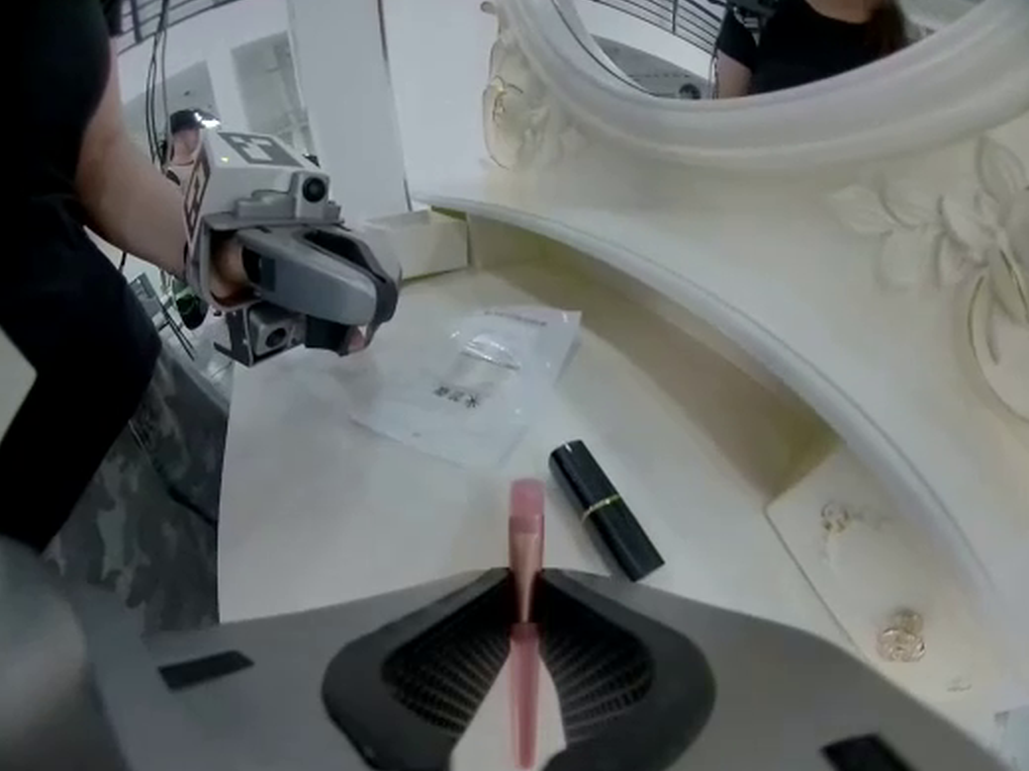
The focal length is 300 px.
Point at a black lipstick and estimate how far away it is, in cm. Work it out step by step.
Position in the image: (608, 509)
Endpoints: (560, 445), (646, 575)
Size in pixels = sqrt((646 - 560)^2 + (575 - 445)^2) = 156 px
Physical size: about 7.4 cm
Distance from the camera = focal length * physical size / size in pixels = 300 * 7.4 / 156 = 14.2 cm
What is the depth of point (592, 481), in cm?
14.0
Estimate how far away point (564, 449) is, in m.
0.153
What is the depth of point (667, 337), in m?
0.252
